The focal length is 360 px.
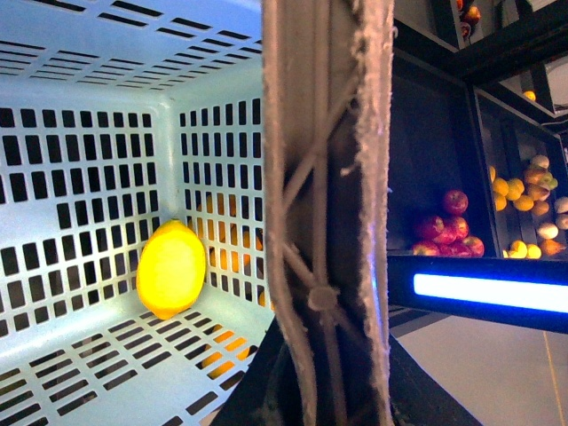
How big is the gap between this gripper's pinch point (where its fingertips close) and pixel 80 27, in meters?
0.170

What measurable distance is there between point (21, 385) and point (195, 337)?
127mm

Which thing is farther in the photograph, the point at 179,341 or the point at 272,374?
the point at 179,341

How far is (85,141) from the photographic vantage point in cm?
29.7

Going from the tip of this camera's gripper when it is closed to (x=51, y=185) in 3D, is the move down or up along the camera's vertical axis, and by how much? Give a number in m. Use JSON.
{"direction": "up", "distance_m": 0.048}

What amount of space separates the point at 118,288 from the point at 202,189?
12.0 cm

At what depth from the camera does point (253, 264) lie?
0.305 m

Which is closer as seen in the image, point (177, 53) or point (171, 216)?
point (177, 53)

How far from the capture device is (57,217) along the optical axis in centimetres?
28.6

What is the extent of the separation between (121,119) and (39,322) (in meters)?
0.184

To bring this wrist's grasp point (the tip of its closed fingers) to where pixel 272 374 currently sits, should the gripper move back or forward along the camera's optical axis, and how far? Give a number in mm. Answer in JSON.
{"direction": "back", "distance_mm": 31}

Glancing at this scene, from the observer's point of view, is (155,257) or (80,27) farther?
(155,257)

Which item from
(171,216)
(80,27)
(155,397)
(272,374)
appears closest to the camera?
(272,374)

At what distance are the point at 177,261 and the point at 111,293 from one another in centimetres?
6.6

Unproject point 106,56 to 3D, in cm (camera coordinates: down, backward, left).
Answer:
(-9.8, -21.4, 10.8)

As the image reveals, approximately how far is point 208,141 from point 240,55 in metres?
0.099

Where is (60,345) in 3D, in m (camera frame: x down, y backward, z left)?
(0.107, -0.294, 0.187)

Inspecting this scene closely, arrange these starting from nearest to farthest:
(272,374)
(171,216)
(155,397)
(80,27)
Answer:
(272,374) → (80,27) → (155,397) → (171,216)

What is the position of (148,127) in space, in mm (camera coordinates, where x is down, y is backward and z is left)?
(-85, -333, 127)

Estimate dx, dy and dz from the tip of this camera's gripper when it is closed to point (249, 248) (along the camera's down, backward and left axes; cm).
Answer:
(0.5, -20.2, 3.8)

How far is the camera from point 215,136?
305 millimetres

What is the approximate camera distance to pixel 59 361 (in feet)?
0.913

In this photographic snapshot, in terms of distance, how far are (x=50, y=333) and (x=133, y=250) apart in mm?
93

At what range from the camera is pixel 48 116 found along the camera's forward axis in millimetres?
277

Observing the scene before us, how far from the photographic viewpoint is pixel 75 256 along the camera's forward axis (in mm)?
300

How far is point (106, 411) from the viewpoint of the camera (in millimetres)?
234

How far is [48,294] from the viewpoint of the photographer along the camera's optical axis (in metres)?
0.290
